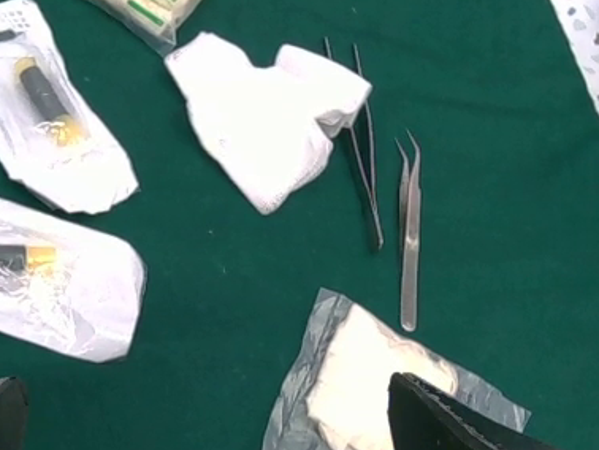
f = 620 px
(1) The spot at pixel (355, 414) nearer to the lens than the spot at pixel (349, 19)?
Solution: Yes
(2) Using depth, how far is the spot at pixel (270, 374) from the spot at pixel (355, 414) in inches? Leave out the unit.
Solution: 1.7
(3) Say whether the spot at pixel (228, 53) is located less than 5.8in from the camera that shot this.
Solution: No
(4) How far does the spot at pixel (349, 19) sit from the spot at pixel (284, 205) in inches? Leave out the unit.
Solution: 6.1
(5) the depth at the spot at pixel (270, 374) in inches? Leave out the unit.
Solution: 10.4
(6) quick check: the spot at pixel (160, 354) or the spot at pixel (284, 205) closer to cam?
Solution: spot at pixel (160, 354)
